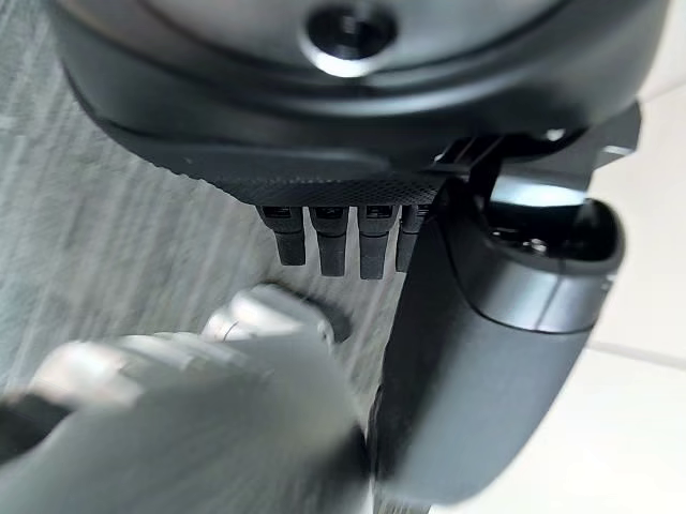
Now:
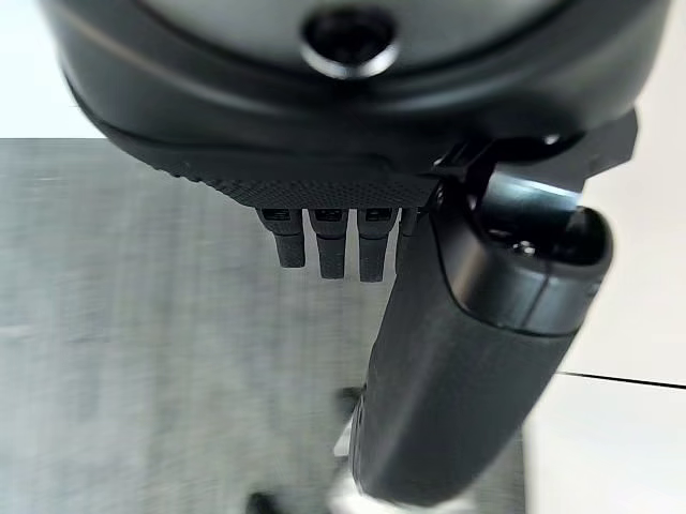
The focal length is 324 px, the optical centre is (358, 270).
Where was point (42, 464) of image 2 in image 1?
[22, 293]
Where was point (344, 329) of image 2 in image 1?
hidden
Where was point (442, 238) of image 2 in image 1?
on the gripper
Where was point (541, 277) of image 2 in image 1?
on the gripper
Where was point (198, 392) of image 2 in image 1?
[219, 262]
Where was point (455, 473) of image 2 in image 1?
on the gripper
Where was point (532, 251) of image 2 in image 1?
on the gripper
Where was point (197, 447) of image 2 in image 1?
[208, 311]
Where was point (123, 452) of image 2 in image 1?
[126, 300]
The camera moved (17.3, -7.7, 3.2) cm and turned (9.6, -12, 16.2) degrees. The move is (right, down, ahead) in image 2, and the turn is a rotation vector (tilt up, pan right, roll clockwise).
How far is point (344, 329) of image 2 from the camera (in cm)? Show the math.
Match in image 1: hidden, so can't triangulate
Estimated depth ≈ 56.6 cm
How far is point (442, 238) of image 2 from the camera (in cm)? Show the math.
Match in image 1: it moves with the camera, so can't triangulate
Estimated depth ≈ 6.0 cm
